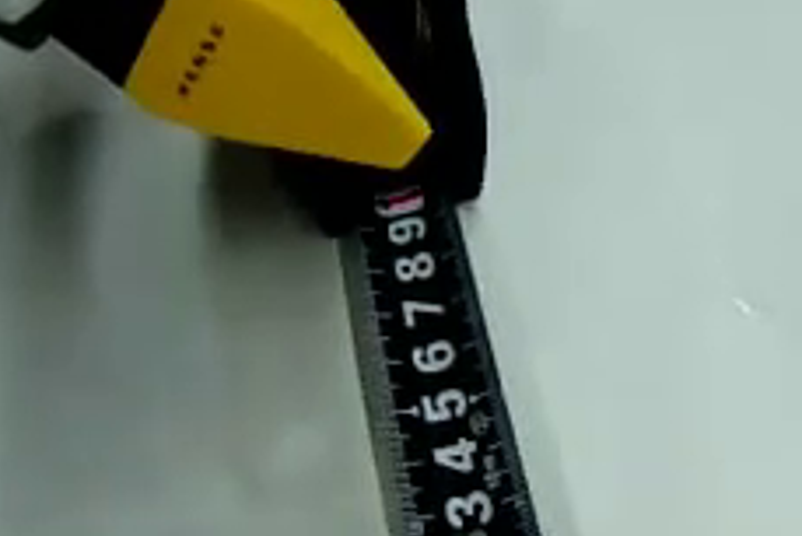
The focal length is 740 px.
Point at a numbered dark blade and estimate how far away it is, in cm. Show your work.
Position in the image: (450, 467)
Endpoints: (380, 457), (508, 422)
Apparent size = sqrt((508 - 380)^2 + (457 - 422)^2) = 133 px
True size: about 2.3 cm
Depth = focal length * true size / apparent size = 740 * 2.3 / 133 = 12.8 cm
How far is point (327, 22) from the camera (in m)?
0.112
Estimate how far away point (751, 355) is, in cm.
15.0
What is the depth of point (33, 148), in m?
0.188
